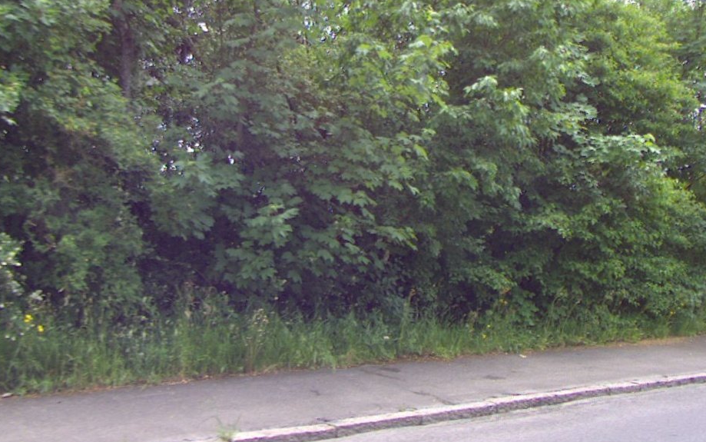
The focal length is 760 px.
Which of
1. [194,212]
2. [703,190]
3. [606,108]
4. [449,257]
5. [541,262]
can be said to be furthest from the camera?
[703,190]

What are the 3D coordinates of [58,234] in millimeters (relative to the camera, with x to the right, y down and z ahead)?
(-3187, 128, 7823)

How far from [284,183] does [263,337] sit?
1.67m

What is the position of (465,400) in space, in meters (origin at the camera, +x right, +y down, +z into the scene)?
(1.02, 1.61, 7.35)

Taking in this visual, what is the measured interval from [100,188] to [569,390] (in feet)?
17.1

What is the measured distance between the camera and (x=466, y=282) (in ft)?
37.1

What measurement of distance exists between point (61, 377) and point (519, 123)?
595cm

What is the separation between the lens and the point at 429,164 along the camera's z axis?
955 centimetres

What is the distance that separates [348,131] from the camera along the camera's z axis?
899 cm

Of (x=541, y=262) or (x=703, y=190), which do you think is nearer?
(x=541, y=262)

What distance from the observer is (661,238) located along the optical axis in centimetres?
1458

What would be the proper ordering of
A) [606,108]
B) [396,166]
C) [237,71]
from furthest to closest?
[606,108] > [396,166] > [237,71]

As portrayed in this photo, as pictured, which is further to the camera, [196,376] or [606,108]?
[606,108]

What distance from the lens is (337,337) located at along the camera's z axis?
906 cm

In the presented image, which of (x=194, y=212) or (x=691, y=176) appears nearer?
(x=194, y=212)

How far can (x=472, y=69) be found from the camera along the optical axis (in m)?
10.8

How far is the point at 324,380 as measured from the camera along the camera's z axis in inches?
295

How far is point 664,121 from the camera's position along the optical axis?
13.2m

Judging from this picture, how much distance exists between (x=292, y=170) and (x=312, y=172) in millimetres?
315

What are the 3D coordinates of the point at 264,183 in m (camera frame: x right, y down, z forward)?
(-1.02, -0.42, 8.64)

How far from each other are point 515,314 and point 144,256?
5.39m

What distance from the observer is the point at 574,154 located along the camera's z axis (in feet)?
37.3

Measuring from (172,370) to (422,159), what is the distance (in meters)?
4.02
